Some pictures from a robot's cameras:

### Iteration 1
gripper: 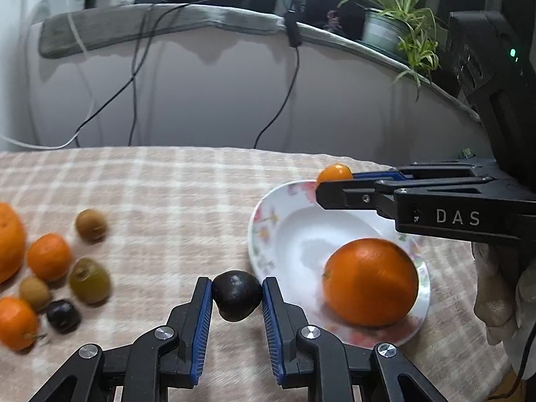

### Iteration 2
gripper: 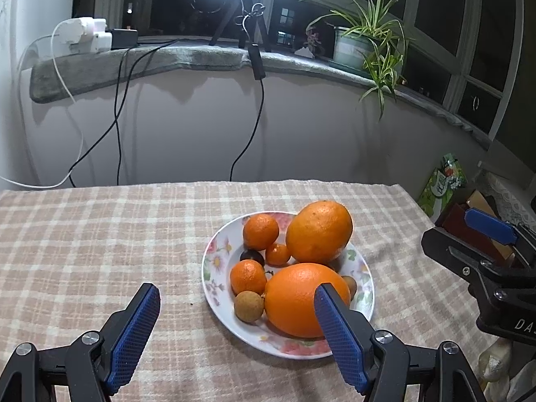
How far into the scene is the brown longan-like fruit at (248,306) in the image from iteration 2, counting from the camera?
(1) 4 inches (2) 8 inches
(2) 8 inches

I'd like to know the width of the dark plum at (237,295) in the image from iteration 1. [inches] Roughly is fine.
1 inch

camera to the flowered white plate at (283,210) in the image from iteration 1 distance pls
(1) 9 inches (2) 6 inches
(1) 9 inches

